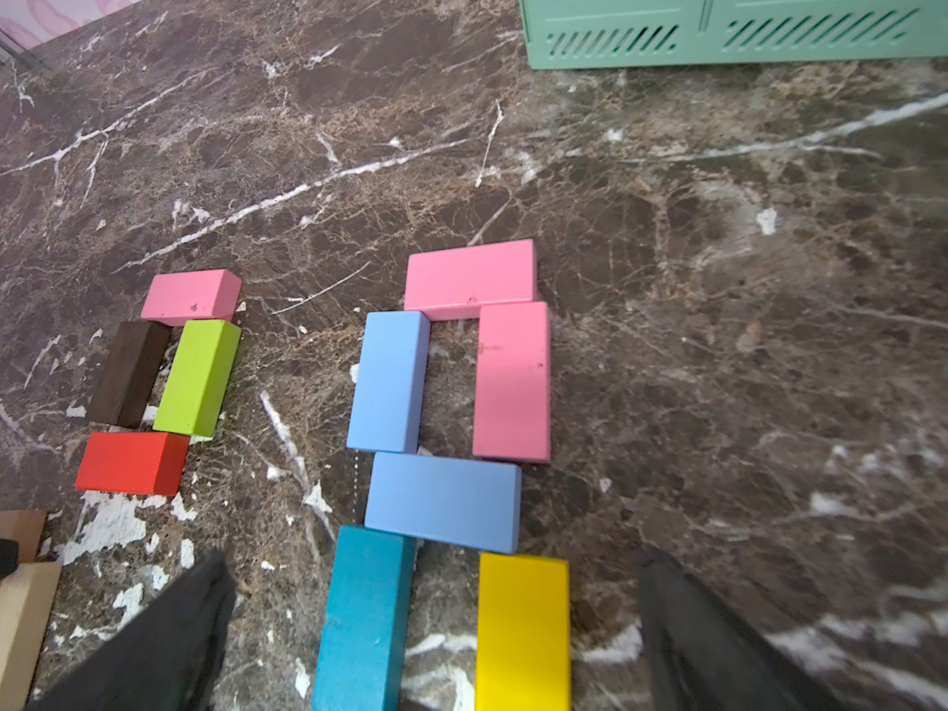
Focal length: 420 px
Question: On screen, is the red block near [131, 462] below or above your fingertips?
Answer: above

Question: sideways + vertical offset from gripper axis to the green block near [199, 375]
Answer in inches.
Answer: left: 5.1, then down: 1.4

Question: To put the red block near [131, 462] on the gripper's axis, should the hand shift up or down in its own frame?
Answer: down

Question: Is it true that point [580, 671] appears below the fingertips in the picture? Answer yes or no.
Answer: yes

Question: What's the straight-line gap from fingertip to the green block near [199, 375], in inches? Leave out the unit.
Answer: 7.6

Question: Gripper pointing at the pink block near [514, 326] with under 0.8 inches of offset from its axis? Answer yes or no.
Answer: no

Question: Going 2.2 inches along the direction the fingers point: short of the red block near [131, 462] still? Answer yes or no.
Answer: yes

